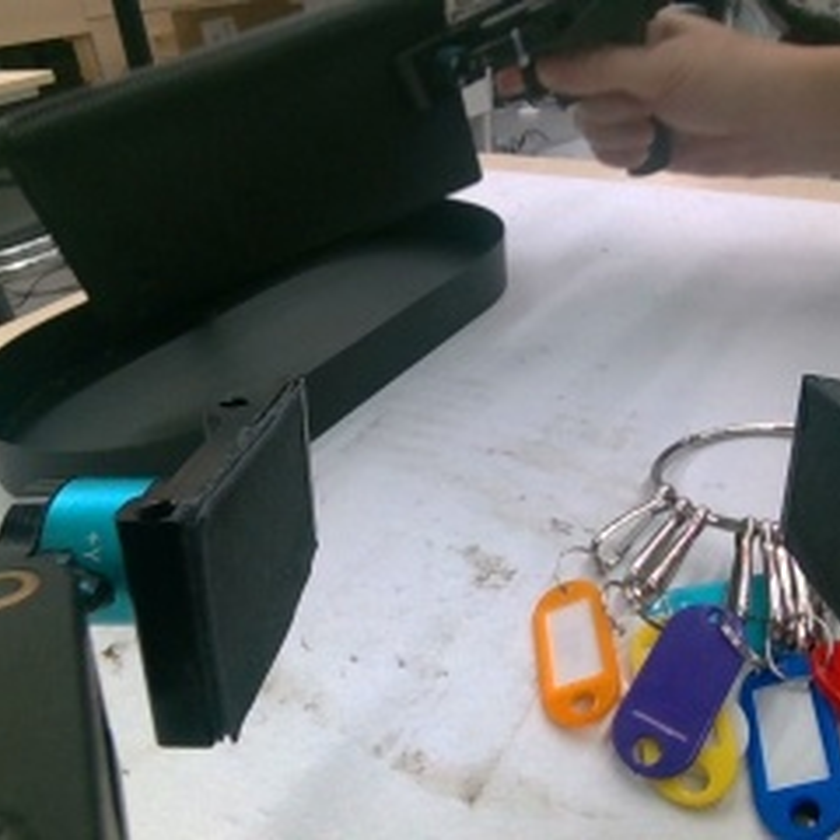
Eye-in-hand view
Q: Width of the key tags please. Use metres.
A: 0.020
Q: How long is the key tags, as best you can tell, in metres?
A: 0.047
